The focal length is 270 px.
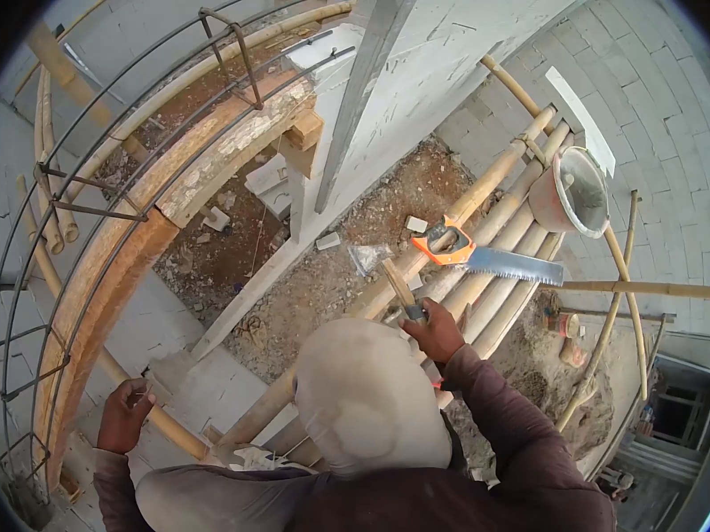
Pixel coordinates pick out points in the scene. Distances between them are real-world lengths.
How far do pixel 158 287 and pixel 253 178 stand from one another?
1.273 m

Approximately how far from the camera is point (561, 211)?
1.986 ft

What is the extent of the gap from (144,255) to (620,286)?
6.813 ft

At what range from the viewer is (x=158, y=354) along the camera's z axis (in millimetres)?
1254

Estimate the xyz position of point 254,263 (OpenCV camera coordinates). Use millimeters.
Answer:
(-928, -32, 2423)

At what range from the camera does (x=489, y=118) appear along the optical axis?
2.095m

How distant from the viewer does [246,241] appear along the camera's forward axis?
7.688 ft

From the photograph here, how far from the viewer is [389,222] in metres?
2.713

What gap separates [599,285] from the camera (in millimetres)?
1169

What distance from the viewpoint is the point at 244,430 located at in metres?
0.556

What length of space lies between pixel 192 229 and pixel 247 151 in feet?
7.607

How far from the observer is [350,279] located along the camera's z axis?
8.809 ft

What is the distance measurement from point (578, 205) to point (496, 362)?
2.811 meters

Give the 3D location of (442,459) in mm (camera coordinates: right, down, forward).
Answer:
(118, 260, 288)

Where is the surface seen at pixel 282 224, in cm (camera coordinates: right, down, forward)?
(-67.3, -38.8, 245.0)

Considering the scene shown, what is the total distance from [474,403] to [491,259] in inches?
17.43

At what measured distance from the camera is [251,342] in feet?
7.493

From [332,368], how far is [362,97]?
0.398 meters
